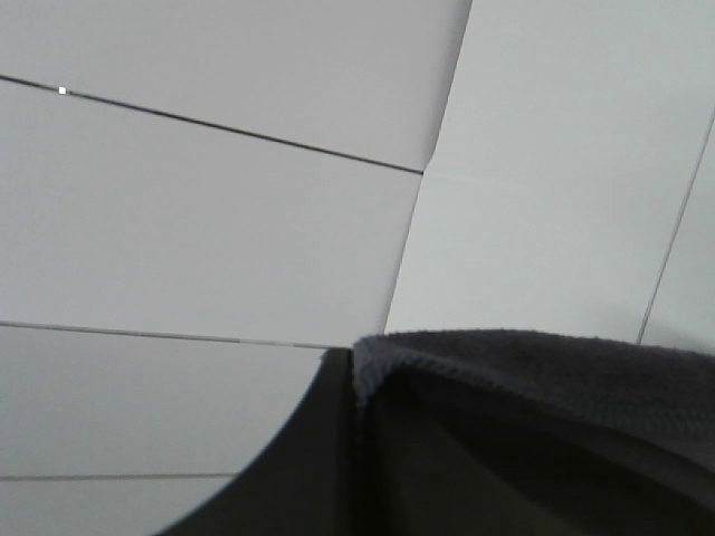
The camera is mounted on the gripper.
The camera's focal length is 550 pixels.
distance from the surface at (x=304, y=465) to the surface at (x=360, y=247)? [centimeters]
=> I get 108.5 cm.
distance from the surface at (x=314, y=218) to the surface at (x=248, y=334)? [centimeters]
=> I get 27.0 cm.
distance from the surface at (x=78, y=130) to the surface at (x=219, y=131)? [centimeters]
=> I get 22.8 cm.
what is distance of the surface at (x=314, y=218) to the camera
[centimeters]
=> I'd estimate 110.9 cm.
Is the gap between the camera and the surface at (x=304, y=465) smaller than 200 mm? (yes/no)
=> Yes
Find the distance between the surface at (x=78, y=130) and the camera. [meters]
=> Looks like 0.923 m.
